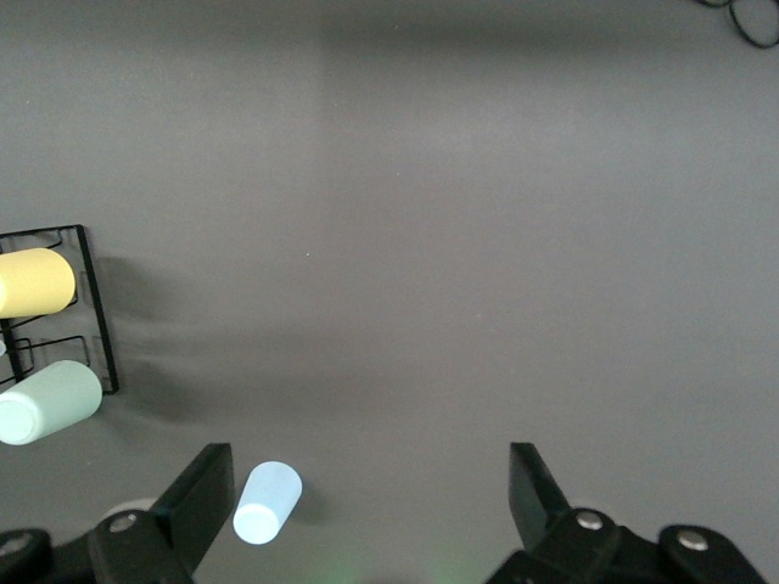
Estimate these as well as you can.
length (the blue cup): 10.4 centimetres
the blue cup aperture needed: 6.9 centimetres
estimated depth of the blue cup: 57.9 centimetres
